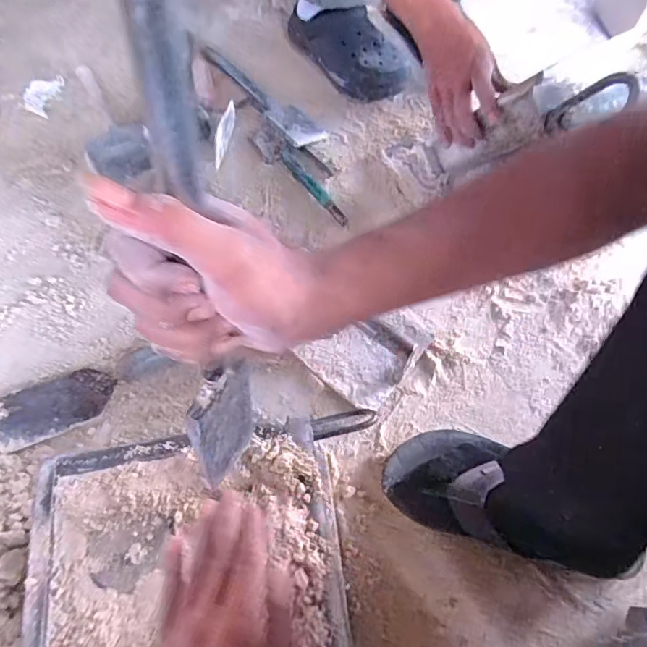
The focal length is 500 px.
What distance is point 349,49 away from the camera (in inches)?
31.38

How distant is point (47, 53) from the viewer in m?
0.86

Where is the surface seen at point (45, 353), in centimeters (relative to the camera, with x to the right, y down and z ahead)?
(-34.2, 3.7, 61.8)

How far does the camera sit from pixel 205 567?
1.065ft

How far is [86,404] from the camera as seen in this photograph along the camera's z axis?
57.8 cm

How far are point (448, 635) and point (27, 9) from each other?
3.841 feet

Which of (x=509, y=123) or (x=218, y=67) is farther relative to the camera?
(x=218, y=67)

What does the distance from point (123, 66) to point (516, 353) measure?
77.3cm

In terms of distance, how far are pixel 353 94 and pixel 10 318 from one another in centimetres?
61.6

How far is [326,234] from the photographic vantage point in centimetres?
71.9

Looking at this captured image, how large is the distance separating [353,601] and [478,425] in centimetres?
24.0

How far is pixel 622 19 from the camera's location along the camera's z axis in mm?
1033

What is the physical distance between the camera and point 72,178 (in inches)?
30.37

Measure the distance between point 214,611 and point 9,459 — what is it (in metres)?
0.37

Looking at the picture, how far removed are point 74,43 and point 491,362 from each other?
2.863 feet

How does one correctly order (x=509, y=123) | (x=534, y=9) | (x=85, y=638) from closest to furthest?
(x=85, y=638) < (x=509, y=123) < (x=534, y=9)

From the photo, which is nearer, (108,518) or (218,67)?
(108,518)

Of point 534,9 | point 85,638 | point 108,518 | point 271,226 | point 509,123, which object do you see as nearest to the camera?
point 85,638

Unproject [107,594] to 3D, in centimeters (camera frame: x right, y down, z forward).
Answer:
(-16.7, 21.0, 38.9)

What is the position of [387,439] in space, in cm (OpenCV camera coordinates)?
(7.4, 13.4, 58.1)

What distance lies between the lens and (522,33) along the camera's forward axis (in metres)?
0.96

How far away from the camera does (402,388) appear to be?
1.991 feet

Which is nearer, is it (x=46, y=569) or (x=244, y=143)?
(x=46, y=569)
